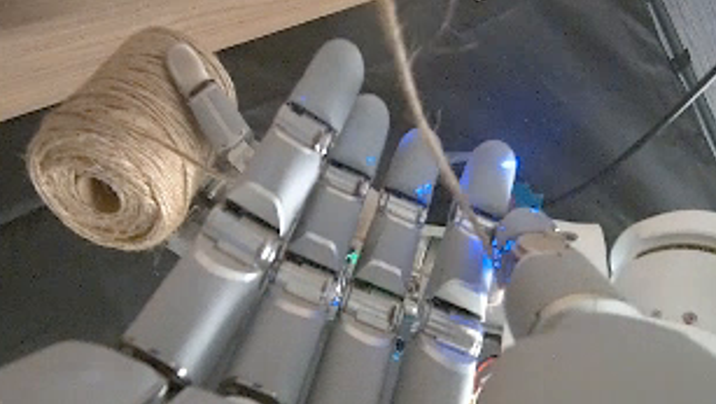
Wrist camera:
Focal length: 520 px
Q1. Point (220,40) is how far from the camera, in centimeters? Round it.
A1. Roughly 62cm from the viewpoint.

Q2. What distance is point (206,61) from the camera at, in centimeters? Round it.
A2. 29cm from the camera.

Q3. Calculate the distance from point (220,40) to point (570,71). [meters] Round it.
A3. It comes to 0.58m.

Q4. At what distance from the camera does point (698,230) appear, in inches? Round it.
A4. Point (698,230) sits about 8in away.

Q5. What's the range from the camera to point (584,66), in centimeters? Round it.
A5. 92cm.

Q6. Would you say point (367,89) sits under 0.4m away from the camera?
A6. No

